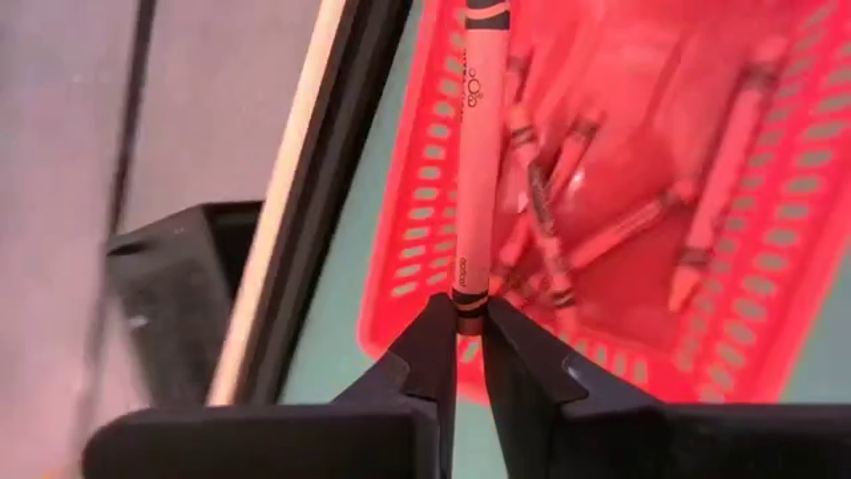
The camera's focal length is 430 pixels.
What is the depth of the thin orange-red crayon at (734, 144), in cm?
14.7
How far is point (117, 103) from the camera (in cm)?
141.5
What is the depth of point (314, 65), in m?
0.20
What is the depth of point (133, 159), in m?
1.41
